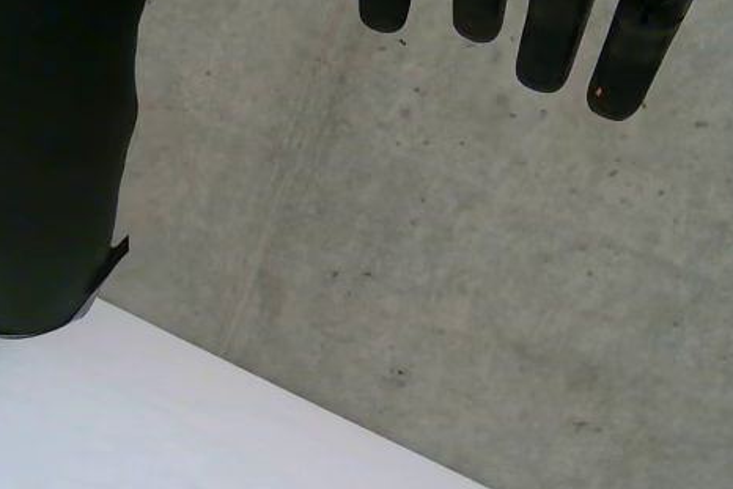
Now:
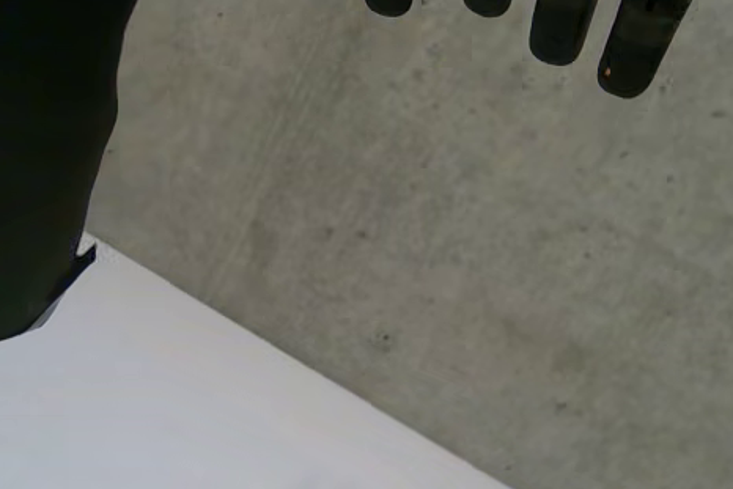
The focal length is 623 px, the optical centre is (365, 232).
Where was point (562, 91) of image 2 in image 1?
[547, 118]
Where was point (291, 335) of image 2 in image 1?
[307, 379]
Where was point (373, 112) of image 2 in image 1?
[366, 154]
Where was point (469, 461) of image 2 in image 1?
[495, 488]
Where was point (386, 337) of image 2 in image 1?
[400, 372]
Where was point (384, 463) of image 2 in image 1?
out of view
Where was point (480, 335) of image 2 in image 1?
[493, 362]
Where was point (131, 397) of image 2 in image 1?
[157, 460]
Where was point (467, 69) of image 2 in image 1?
[454, 104]
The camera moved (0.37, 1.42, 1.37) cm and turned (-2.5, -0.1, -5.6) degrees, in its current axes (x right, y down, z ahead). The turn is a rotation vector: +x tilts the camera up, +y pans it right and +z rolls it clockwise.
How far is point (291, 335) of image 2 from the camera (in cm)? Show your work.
In image 1: (307, 379)
Lens distortion: small
Corrected for the turn = (307, 379) rotated by (2.5, 0.1, 5.6) degrees = (296, 344)
Parallax in y = 344 - 335 = 9 px, too small to triangulate
Estimated depth ~ 73.0 cm
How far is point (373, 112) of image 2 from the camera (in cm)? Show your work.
In image 1: (366, 154)
Lens distortion: small
Corrected for the turn = (366, 154) rotated by (2.5, 0.1, 5.6) degrees = (376, 127)
Parallax in y = 127 - 112 = 15 px
Pixels from centre = 127 - 232 = -105 px
Depth = (focal length * move down - pixels from centre * move ahead) / parallax = (623 * 1.42 - (-105) * 1.37) / 15 = (884.66 - (-143.85)) / 15 = 1028.51 / 15 = 68.6 cm
